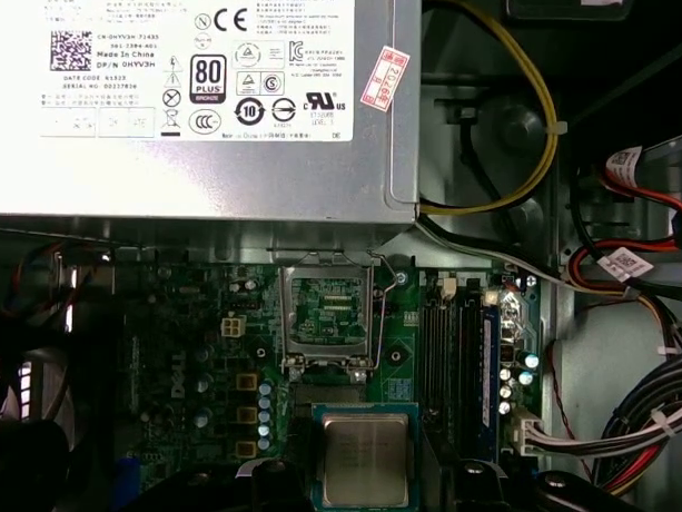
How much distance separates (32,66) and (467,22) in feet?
0.520

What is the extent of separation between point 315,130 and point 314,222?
0.022 meters

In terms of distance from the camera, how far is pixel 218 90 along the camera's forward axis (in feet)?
0.350

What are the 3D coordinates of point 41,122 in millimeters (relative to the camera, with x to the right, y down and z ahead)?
(-73, -33, 107)

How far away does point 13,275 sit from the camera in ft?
0.540

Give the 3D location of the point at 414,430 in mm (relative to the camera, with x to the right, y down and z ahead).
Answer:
(25, 60, 151)

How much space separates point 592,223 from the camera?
25.0 cm

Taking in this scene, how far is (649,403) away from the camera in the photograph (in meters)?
0.190

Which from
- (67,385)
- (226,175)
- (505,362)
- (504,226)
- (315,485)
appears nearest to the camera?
(226,175)

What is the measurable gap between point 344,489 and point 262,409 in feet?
0.329

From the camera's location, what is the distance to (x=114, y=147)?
10.6 centimetres

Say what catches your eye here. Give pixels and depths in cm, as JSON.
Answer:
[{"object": "green motherboard", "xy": [196, 323], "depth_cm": 24.6}, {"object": "large grey power supply box", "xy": [196, 100], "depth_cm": 10.7}, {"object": "socket", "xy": [329, 312], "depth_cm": 24.6}, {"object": "small square cpu", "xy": [366, 460], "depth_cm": 15.1}]

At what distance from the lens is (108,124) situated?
10.7 centimetres

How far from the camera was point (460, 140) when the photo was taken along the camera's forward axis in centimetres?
25.9

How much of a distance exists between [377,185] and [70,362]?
0.486ft

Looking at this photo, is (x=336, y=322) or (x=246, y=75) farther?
(x=336, y=322)

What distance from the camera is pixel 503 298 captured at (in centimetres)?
24.3

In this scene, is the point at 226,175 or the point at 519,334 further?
the point at 519,334
